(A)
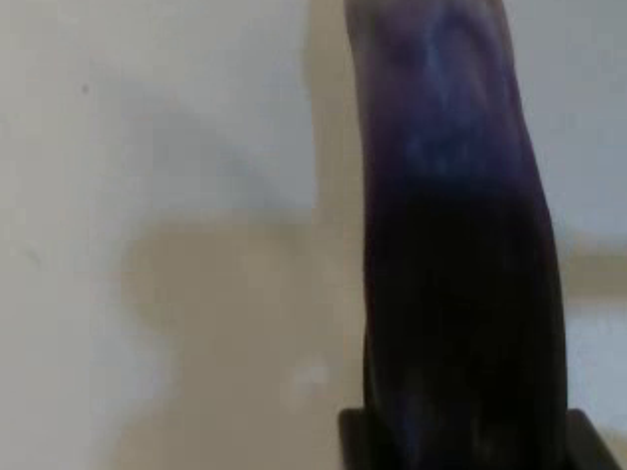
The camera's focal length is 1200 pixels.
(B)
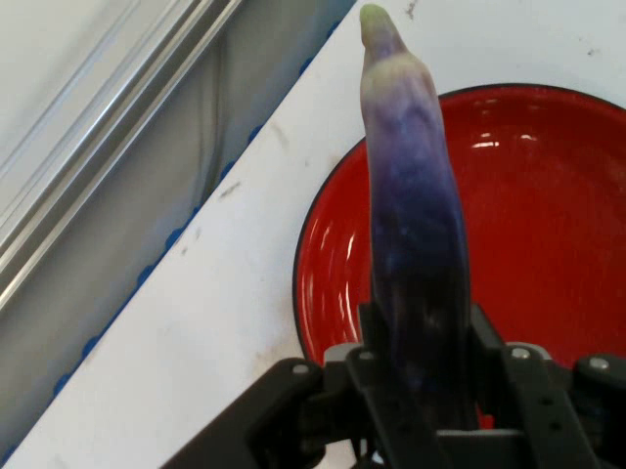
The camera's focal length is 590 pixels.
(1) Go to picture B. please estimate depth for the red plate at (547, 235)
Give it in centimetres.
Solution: Somewhere near 36.2 cm.
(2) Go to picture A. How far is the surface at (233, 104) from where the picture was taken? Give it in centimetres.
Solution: I'd estimate 26.1 cm.
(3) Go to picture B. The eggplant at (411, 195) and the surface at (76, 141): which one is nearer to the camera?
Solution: I'd say the eggplant at (411, 195).
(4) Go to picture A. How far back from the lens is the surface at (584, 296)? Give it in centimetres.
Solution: Looks like 25.1 cm.
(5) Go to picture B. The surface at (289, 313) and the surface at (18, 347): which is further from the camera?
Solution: The surface at (18, 347), I'd say.
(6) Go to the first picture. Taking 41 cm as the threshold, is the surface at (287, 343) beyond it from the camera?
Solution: Nope
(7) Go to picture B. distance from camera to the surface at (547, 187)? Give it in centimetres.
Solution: It's 36.6 cm away.
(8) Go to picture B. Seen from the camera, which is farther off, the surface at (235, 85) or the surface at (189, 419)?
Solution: the surface at (235, 85)
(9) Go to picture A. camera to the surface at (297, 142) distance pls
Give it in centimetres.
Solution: Estimated at 25.9 cm.
